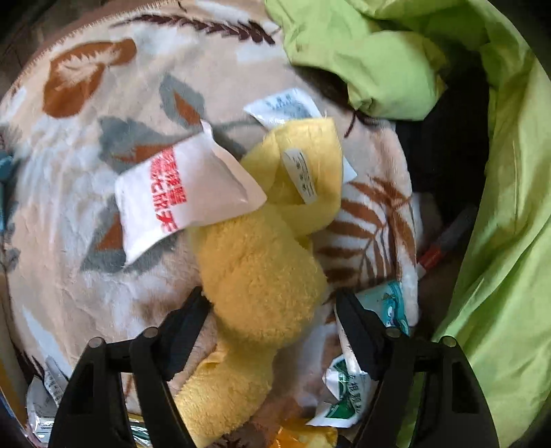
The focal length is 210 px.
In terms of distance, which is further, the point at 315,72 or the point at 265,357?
the point at 315,72

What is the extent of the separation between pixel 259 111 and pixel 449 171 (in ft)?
0.61

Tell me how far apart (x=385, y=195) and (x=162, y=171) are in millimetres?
170

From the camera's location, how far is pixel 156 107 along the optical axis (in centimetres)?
11.7

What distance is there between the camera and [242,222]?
0.08 m

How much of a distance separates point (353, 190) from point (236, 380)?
0.15 metres

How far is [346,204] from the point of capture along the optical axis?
0.15 m

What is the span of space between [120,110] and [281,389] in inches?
9.03

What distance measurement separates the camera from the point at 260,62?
157 mm

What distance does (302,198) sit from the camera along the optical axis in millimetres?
118

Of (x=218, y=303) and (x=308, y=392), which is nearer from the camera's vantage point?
(x=218, y=303)

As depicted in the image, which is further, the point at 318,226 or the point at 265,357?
the point at 318,226

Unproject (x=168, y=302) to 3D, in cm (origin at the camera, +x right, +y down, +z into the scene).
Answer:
(-5.9, 3.9, 10.5)

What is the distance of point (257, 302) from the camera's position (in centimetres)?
7.7

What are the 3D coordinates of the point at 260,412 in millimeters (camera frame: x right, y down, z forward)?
(-9, 125, 108)

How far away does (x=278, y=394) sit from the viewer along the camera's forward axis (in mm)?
115

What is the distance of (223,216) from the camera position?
8.3cm

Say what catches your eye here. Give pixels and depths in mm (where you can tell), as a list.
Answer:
- leaf-patterned blanket [86, 179]
- yellow towel [262, 269]: 78 mm
- white care label [301, 176]: 117 mm
